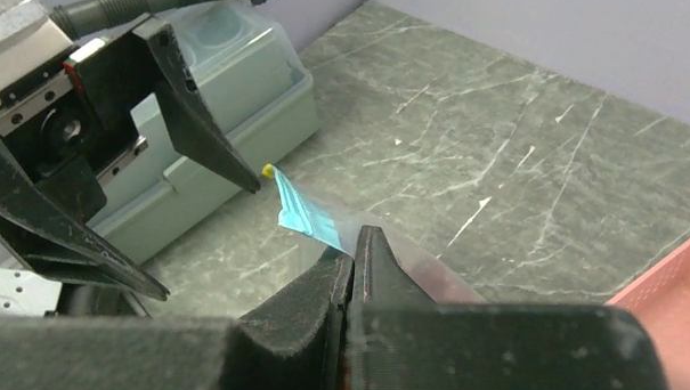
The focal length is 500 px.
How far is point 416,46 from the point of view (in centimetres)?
91.7

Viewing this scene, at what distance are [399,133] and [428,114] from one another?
0.199ft

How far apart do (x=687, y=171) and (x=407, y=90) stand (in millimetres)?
443

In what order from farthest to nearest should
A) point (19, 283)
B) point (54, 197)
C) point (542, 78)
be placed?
1. point (542, 78)
2. point (19, 283)
3. point (54, 197)

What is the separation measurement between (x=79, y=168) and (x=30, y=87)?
5.8 centimetres

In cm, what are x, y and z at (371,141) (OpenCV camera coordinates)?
(4.4, -8.7, 80.1)

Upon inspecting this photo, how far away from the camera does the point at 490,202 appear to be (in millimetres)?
683

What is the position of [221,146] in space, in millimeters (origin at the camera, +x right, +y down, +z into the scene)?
(-80, -32, 331)

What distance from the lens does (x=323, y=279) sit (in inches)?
3.94

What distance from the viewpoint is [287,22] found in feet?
3.140

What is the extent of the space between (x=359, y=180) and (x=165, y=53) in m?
0.480

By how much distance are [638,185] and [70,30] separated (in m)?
0.770

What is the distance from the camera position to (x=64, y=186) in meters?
0.302

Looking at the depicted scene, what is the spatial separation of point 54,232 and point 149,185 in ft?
1.422

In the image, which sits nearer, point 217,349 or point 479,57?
point 217,349

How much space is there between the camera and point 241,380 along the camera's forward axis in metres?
0.039

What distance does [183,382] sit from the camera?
0.106 ft

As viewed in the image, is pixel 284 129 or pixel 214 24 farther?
pixel 284 129

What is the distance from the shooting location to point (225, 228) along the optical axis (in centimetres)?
76.5

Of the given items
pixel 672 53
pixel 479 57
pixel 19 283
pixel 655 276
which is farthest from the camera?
pixel 479 57

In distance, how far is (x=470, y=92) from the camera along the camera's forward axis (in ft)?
2.679

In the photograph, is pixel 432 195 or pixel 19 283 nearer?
pixel 19 283

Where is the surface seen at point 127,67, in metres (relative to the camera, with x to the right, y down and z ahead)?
(-0.130, -0.076, 0.302)
